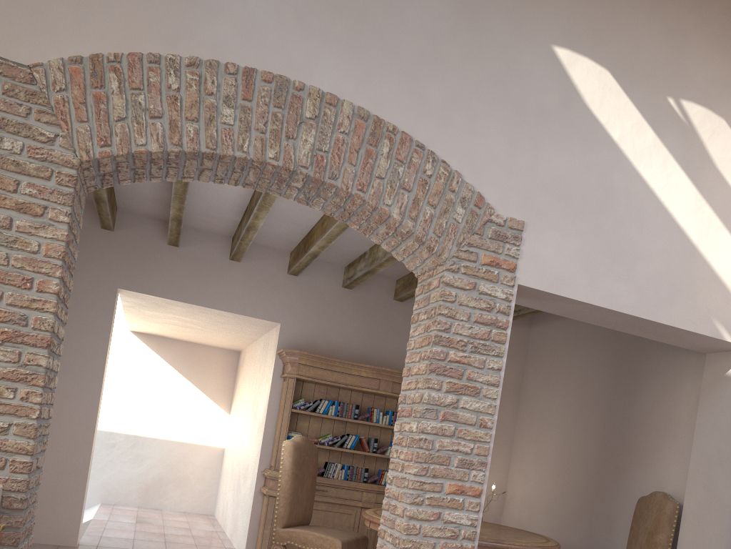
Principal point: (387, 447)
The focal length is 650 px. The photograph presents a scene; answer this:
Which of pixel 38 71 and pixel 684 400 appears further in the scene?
pixel 684 400

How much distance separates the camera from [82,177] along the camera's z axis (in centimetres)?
294

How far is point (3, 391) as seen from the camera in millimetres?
2734

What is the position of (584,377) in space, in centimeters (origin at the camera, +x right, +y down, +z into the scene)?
(182, -65, 597)

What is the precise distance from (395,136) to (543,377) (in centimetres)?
375

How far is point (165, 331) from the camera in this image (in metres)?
7.83

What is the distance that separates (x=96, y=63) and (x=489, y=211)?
6.46ft

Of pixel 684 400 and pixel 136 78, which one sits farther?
pixel 684 400

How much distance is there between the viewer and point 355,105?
3.21 m

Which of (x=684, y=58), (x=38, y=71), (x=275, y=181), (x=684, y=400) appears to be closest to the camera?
(x=38, y=71)

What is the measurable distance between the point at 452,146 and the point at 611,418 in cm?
296

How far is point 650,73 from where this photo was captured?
3.82 meters

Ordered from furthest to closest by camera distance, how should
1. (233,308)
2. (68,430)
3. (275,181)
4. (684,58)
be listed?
(233,308), (68,430), (684,58), (275,181)

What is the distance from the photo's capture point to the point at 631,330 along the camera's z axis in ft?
13.9

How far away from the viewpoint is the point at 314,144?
10.3ft

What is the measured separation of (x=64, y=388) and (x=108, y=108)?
10.4 ft

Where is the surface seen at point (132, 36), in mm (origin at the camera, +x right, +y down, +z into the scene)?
(-1124, -1812, 2853)

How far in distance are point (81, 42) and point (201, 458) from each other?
629cm

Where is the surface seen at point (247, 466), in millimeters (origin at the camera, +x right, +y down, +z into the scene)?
(-1439, 193, 6648)

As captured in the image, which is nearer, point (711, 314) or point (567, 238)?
point (567, 238)

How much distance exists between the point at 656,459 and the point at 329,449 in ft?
9.51

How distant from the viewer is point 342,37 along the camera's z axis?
317cm

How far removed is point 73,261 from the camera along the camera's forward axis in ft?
10.2
